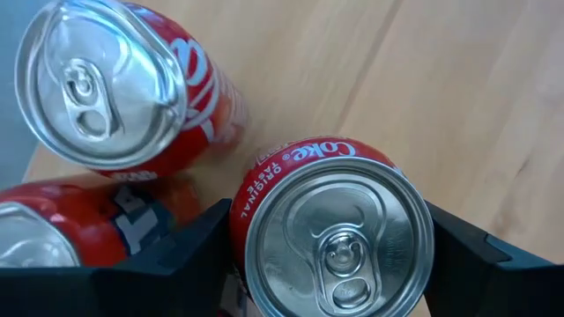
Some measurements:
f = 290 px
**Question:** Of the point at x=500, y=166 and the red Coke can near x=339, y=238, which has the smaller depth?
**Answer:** It's the red Coke can near x=339, y=238.

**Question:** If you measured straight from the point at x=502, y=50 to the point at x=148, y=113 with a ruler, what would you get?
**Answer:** 44.3 centimetres

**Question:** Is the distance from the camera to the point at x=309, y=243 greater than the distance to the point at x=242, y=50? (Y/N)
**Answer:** N.

